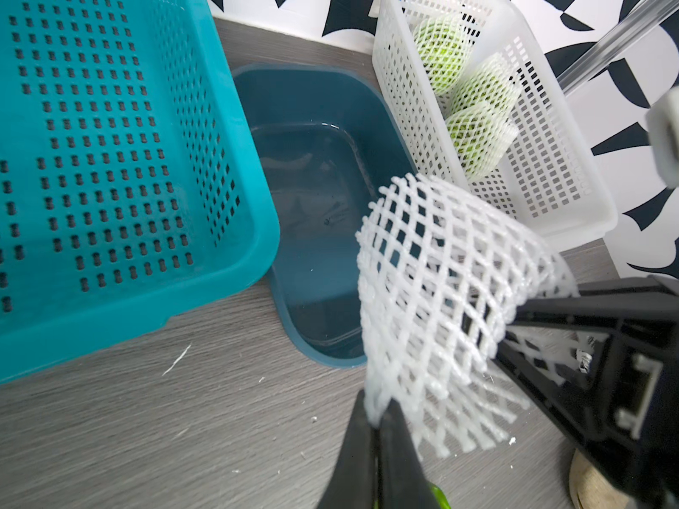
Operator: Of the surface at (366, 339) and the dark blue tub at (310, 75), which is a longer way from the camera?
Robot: The dark blue tub at (310, 75).
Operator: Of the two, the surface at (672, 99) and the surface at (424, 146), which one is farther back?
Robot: The surface at (424, 146).
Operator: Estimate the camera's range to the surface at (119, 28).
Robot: 27.6 cm.
